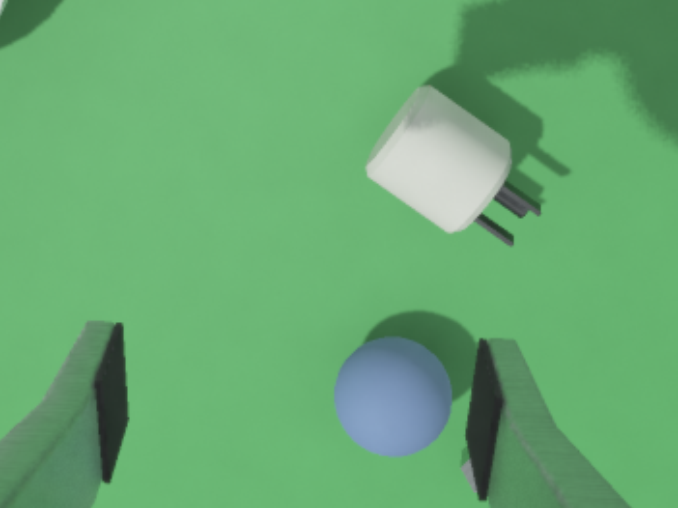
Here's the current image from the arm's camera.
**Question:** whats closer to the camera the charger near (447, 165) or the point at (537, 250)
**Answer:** charger near (447, 165)

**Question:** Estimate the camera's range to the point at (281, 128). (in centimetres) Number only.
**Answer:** 30.0

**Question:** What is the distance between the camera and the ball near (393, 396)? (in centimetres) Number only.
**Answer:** 29.3

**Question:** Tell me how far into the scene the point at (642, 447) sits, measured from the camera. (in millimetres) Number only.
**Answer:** 328

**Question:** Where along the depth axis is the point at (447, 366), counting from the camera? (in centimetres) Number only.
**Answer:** 32.7

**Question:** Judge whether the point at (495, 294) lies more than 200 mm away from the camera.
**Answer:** Yes.

